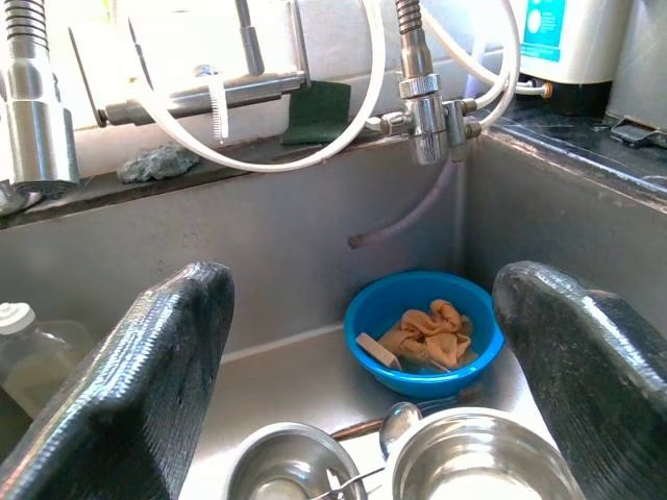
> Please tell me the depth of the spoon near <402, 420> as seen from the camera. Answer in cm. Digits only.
38.2
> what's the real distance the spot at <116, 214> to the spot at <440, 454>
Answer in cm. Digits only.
34.7
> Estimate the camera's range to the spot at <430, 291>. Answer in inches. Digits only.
19.0
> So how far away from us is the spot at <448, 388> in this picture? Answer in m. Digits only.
0.383
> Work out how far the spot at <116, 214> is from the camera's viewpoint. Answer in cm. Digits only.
37.2
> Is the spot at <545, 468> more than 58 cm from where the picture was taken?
No.
